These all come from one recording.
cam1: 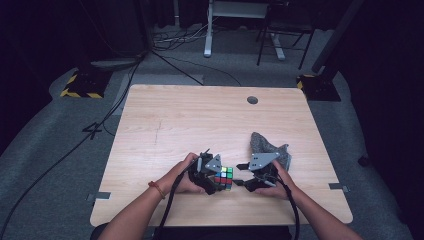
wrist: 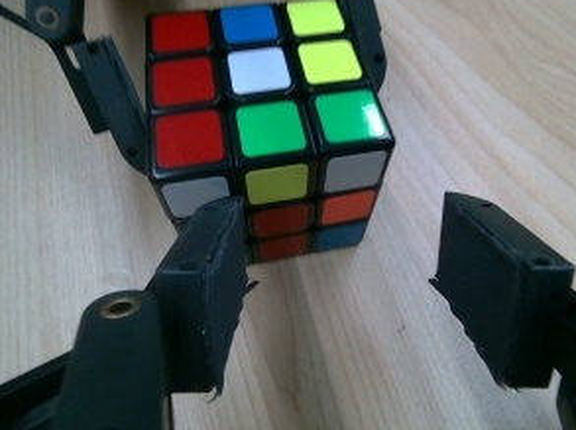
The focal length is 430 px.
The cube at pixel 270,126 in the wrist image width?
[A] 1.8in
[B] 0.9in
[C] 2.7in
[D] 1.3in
A
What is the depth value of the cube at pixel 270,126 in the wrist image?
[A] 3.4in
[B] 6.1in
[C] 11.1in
A
